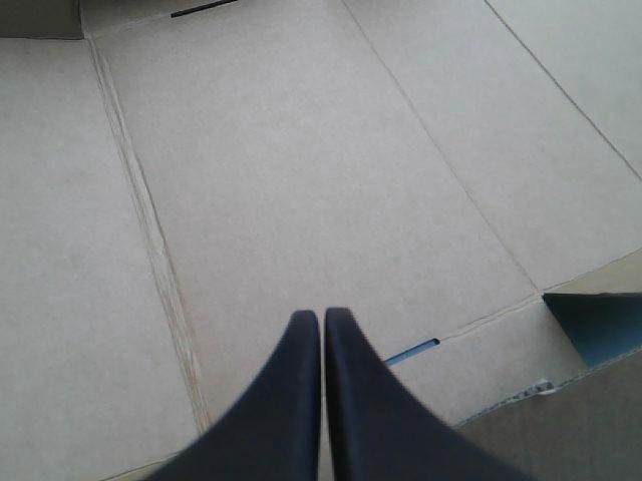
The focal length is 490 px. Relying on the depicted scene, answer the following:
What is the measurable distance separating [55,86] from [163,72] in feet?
0.223

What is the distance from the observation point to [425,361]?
245 mm

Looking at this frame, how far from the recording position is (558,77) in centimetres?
33.5

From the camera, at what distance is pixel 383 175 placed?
0.296 m

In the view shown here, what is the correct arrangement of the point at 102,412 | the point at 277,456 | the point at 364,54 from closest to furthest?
the point at 277,456 < the point at 102,412 < the point at 364,54

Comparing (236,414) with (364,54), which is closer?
(236,414)

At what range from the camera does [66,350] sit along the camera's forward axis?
24.6cm

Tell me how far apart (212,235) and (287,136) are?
0.080m

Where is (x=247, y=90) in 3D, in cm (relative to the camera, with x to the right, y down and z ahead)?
(-4.6, -8.2, 32.5)

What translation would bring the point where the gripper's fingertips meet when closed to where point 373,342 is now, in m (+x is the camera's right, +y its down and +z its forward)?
(0.027, 0.032, 0.129)

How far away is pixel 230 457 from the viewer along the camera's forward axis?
0.205 feet

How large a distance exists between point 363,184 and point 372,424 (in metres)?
0.228

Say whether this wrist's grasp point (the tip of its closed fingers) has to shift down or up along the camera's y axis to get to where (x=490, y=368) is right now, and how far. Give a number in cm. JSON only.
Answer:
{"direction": "down", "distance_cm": 4.3}

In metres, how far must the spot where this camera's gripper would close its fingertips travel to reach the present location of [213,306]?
0.148

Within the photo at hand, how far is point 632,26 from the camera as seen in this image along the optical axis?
359mm

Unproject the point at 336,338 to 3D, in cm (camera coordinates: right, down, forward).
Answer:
(0.4, 2.4, 9.9)

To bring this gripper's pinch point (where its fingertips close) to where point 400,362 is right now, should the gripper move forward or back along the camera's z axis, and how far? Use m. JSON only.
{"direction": "forward", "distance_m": 0.125}

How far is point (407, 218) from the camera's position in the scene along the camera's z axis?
282mm

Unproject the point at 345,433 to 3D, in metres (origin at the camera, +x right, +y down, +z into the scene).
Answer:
(0.004, 0.030, 0.068)

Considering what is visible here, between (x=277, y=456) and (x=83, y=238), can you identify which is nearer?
(x=277, y=456)

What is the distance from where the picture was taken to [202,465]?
60mm

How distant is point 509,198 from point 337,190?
10.0 centimetres

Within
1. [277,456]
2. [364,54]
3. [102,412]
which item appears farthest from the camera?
[364,54]

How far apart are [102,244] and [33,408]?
8.6 cm

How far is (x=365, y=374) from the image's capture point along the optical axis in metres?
0.086

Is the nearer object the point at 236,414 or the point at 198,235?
the point at 236,414
